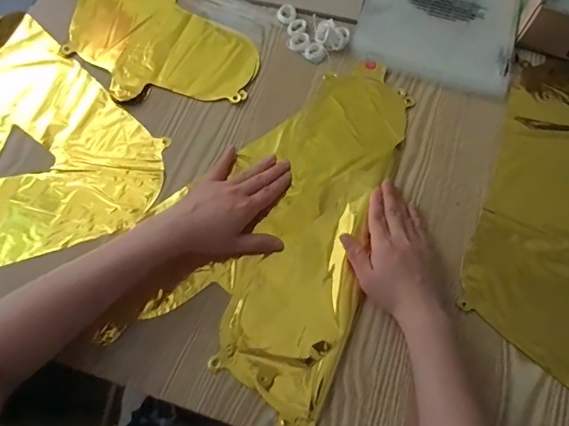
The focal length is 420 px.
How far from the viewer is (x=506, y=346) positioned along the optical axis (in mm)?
429

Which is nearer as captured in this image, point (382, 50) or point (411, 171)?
point (411, 171)

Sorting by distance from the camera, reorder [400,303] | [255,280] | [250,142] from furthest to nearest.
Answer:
[250,142] > [255,280] > [400,303]

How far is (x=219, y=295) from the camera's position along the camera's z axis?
0.46m

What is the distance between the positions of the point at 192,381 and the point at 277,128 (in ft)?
0.97

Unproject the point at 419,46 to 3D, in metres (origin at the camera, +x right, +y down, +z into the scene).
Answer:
(0.187, -0.231, 0.551)

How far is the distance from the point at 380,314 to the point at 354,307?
0.03 m

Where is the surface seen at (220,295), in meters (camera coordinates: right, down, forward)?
(-0.067, 0.086, 0.454)

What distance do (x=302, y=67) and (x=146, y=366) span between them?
393mm

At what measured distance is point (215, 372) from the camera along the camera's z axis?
43.1cm

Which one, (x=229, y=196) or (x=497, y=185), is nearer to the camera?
(x=229, y=196)

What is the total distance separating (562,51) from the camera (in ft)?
1.73

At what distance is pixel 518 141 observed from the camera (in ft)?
1.67

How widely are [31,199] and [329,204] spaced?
1.111 ft

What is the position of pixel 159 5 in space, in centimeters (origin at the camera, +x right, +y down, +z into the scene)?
(-17.5, -29.3, 58.2)

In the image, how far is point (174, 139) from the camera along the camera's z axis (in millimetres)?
517

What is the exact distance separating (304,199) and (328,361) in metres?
0.18

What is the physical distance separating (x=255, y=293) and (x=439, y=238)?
0.21 m

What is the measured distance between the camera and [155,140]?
0.51 metres

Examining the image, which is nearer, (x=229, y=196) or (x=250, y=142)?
(x=229, y=196)

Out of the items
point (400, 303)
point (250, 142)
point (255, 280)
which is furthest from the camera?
point (250, 142)

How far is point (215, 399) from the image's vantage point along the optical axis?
1.392 feet

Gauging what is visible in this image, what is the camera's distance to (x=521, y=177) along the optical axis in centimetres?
49.6
